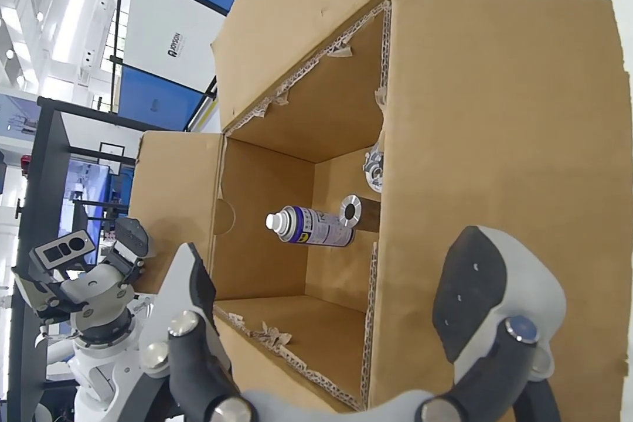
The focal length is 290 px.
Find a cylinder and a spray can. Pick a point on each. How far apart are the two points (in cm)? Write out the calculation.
Cylinder: at (359, 213), depth ~ 30.2 cm
Spray can: at (302, 226), depth ~ 32.7 cm
Offset across the image ~ 6.6 cm
Depth offset = 32.7 - 30.2 = 2.5 cm
Distance = sqrt(offset across the image**2 + depth offset**2) = sqrt(6.6**2 + 2.5**2) = 7.1 cm
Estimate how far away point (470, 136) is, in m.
0.133
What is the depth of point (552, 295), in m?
0.076
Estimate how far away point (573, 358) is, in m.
0.114
